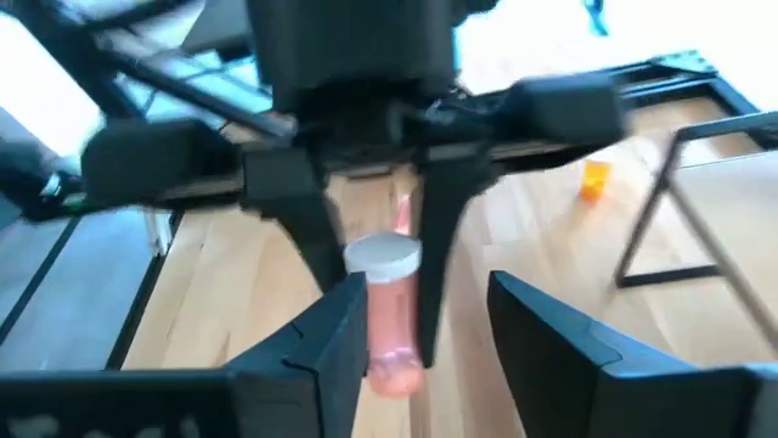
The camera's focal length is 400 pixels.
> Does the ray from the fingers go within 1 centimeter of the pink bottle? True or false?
False.
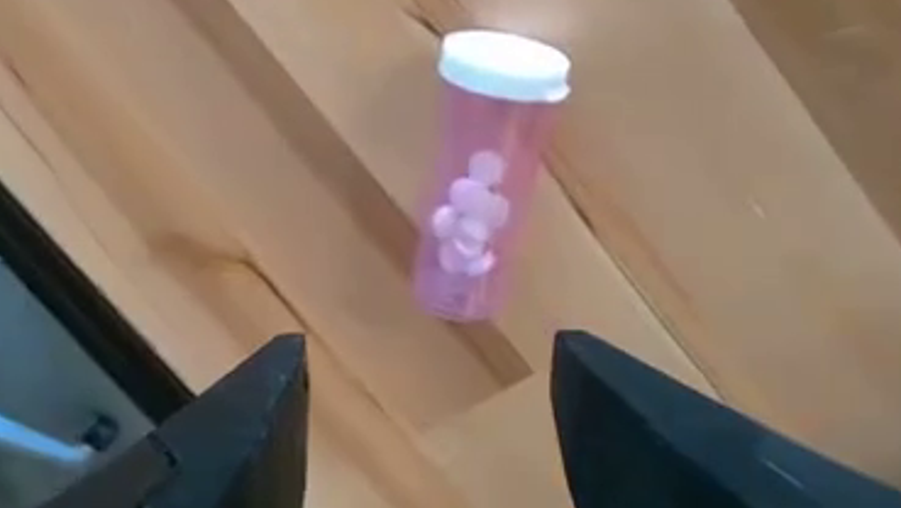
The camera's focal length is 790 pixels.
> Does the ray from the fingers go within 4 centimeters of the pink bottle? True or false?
True.
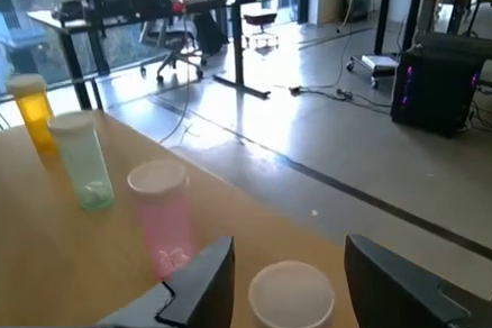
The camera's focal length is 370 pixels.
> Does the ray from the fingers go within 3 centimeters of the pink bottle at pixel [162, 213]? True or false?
False.
